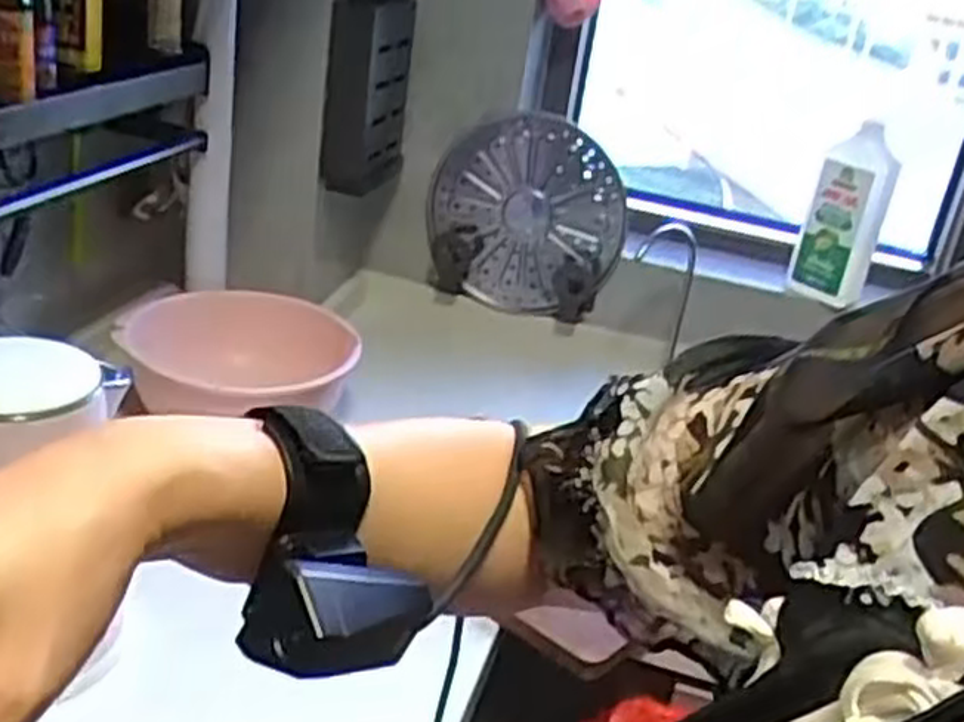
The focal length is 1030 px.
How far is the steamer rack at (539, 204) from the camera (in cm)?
127.8
